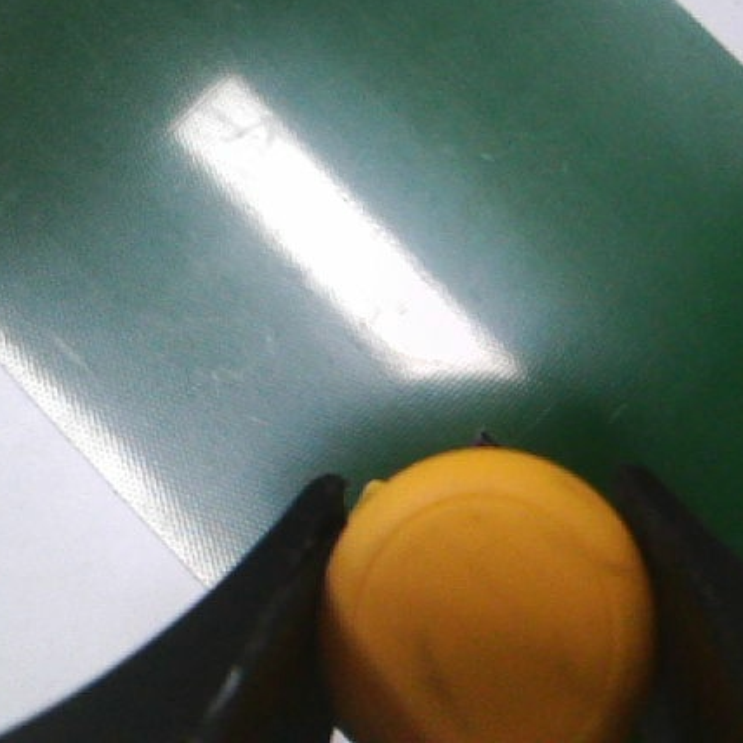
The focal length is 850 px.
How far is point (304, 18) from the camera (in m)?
0.184
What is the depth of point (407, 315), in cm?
17.4
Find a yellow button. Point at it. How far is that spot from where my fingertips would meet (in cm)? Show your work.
Where the fingertips would meet: pixel (497, 540), depth ≈ 11.7 cm
Yellow button: pixel (490, 613), depth ≈ 8.9 cm
Forward = object depth − fingertip depth = 8.9 − 11.7 = -2.8 cm
Right of the fingertips ≈ -0.1 cm
Down from the fingertips ≈ 0.0 cm
Distance = √(forward² + right² + down²) = √((-2.8)² + (-0.1)² + 0.0²) = 2.8 cm
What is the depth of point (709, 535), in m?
0.093
